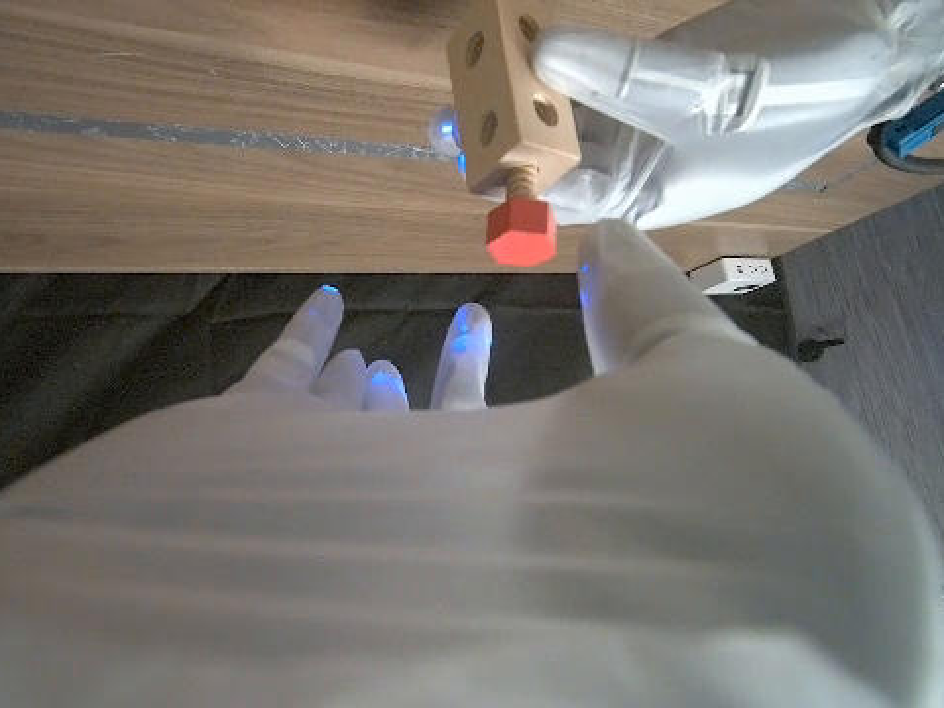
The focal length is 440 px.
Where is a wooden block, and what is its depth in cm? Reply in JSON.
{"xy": [518, 124], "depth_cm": 15.3}
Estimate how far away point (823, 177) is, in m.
0.614
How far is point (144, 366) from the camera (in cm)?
53.6
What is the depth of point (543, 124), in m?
0.159
